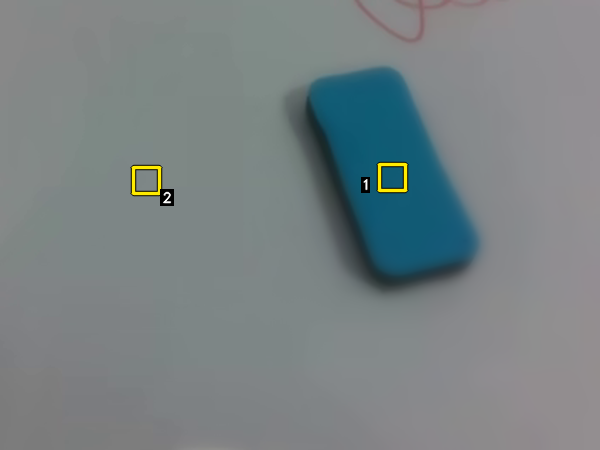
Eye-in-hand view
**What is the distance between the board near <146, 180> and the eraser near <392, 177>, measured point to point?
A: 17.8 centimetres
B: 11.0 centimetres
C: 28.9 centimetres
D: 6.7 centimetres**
B

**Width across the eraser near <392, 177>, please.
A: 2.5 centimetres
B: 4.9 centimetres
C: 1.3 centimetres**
B

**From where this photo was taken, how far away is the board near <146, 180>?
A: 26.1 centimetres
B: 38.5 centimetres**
B

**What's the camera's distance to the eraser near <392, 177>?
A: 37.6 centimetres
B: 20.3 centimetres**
A

